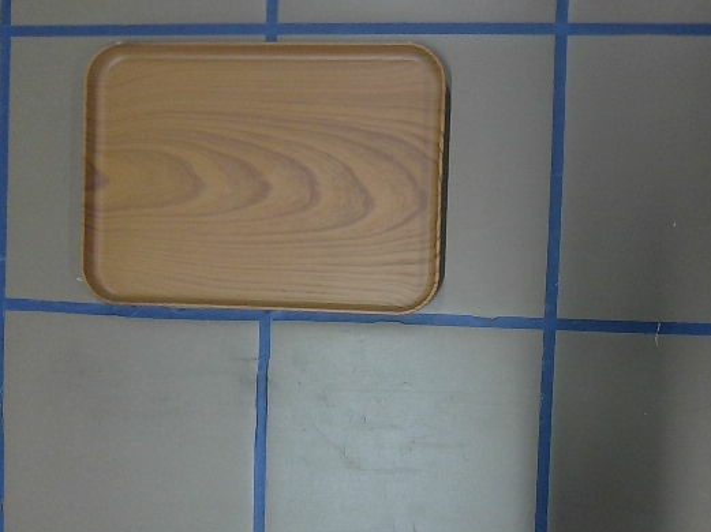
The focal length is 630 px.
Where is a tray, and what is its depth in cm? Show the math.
Pixel: (262, 173)
Edges: (86, 172), (442, 178)
Apparent size = √((442 − 86)² + (178 − 172)²) = 356 px
True size ≈ 30.9 cm
Depth = focal length × true size ÷ apparent size = 630 × 30.9 ÷ 356 = 54.7 cm
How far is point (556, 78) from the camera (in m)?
0.513
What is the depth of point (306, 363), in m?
0.538
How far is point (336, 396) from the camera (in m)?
0.537
